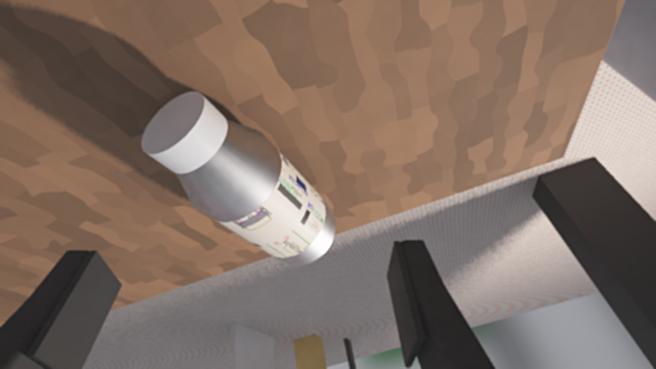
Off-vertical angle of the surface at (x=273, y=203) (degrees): 54
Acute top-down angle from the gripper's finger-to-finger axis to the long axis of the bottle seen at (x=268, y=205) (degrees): 64
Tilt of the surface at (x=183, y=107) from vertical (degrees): 0
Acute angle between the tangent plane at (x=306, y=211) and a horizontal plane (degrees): 58
